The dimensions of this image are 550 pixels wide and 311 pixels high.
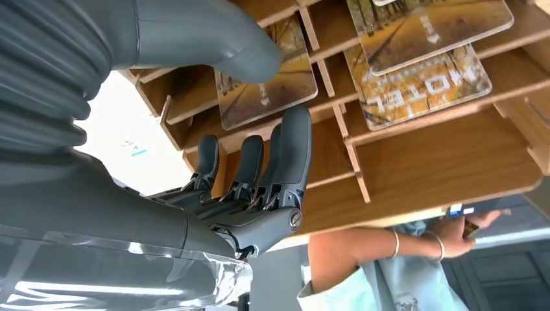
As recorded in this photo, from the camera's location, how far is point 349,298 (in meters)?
0.437

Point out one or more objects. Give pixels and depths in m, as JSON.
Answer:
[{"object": "printed hotel key card", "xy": [265, 91], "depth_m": 0.143}]

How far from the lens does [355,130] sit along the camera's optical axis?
0.164 meters

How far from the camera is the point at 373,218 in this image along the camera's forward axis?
0.183m

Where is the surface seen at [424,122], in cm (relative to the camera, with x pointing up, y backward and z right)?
(2.7, -20.1, 10.9)

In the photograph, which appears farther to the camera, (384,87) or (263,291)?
(263,291)

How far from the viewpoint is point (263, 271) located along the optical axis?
1.069 metres

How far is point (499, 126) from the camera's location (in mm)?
184

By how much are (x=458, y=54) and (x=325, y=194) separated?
0.383 feet

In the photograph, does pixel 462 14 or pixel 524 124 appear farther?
pixel 524 124

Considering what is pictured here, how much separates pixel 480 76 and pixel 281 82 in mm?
91

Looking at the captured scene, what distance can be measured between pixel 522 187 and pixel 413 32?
11.6 centimetres

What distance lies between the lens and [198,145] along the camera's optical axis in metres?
0.172

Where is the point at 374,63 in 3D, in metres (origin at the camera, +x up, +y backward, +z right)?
(0.043, -0.125, 0.045)

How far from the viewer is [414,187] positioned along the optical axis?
18.4cm

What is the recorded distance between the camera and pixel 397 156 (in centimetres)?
20.1

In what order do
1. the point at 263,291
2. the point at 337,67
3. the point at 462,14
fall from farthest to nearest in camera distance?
the point at 263,291 > the point at 337,67 > the point at 462,14

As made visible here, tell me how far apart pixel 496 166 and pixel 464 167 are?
0.056 ft
